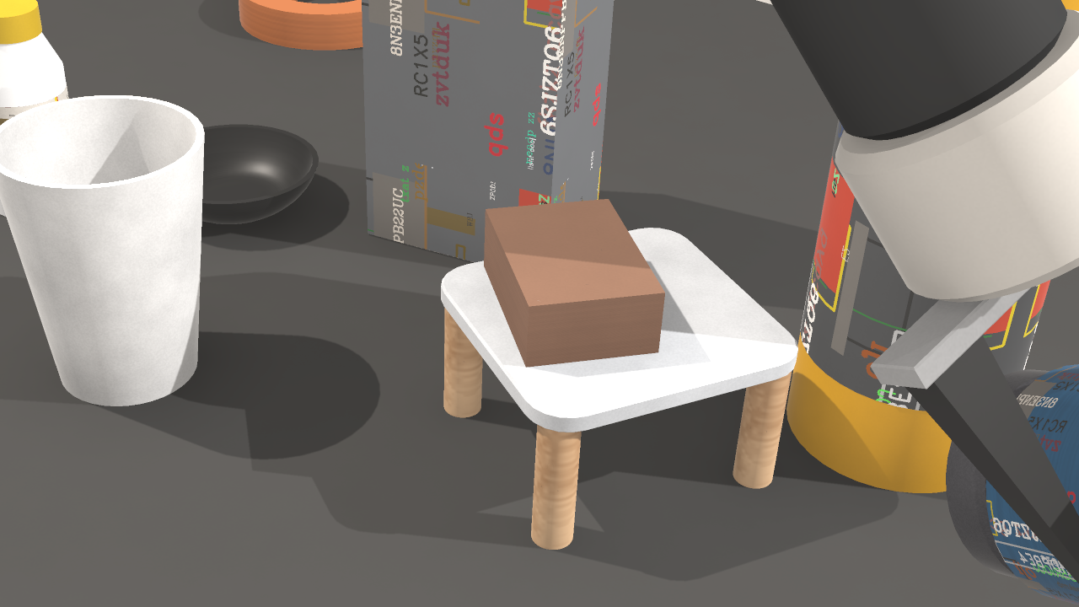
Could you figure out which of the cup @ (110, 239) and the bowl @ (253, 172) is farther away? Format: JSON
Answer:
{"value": "bowl"}
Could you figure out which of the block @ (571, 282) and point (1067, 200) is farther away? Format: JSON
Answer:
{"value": "block @ (571, 282)"}
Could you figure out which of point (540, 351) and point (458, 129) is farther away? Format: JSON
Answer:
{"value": "point (458, 129)"}
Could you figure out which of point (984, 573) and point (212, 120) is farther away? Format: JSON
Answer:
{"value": "point (212, 120)"}
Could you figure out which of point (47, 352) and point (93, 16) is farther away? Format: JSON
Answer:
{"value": "point (93, 16)"}
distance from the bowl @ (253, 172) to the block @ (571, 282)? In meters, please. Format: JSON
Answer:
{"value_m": 0.292}
